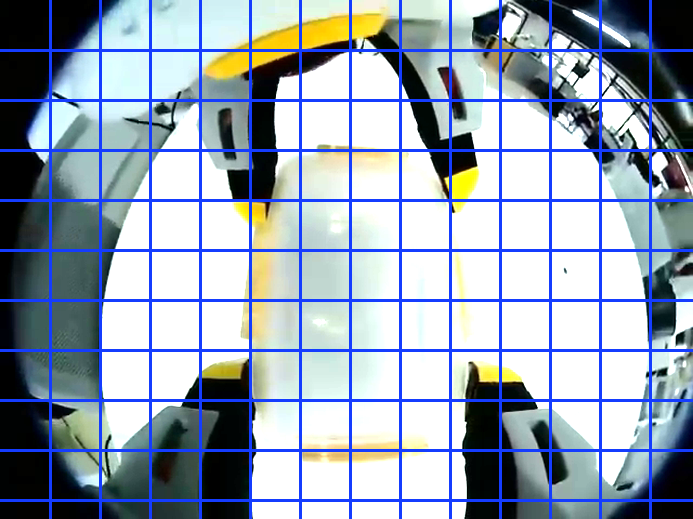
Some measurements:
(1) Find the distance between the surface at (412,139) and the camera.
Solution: 26 centimeters
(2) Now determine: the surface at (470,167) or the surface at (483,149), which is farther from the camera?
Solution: The surface at (483,149)
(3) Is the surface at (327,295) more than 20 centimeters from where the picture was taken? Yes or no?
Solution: No
